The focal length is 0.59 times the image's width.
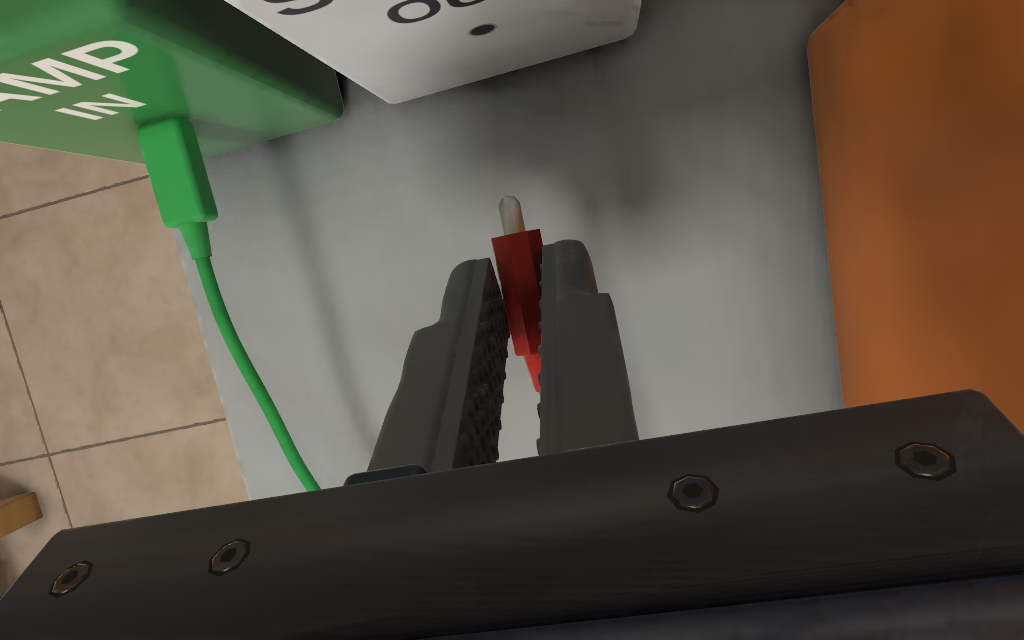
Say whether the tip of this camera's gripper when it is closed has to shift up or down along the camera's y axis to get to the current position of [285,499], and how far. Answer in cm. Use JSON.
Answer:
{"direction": "down", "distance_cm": 3.0}

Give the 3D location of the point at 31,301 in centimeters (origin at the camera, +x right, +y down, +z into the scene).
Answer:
(-90.8, -3.5, 116.4)

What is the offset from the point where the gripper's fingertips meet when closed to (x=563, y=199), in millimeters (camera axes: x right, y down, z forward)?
(15, -33, 60)

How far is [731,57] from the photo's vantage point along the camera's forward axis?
20.2 cm

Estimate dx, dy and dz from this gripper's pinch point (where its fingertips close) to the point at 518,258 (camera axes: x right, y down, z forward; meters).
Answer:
(-0.002, -0.006, -0.008)

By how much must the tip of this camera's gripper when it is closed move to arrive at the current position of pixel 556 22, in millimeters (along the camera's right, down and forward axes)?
(9, -74, 16)

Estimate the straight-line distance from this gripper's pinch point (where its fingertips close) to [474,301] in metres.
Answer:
0.026

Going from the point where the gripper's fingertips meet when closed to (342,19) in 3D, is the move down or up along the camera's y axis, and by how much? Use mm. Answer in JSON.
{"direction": "up", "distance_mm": 59}

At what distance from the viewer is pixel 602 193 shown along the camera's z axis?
214 mm

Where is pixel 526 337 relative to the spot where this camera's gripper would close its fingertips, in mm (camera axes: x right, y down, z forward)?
(0, 13, -6)

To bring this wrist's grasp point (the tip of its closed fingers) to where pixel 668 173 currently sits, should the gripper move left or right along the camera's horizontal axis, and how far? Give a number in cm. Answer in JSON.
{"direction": "right", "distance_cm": 5.0}

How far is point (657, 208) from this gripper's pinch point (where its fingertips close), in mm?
79

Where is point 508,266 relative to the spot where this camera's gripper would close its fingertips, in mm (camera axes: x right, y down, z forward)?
(-4, -4, -7)

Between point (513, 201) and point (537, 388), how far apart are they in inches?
1.85

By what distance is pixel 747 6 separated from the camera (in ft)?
0.654

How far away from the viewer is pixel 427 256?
0.225m

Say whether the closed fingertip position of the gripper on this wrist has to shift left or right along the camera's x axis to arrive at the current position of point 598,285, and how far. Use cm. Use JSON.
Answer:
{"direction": "right", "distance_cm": 2.7}

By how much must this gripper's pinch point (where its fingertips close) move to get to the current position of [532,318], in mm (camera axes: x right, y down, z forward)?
(2, 9, -6)
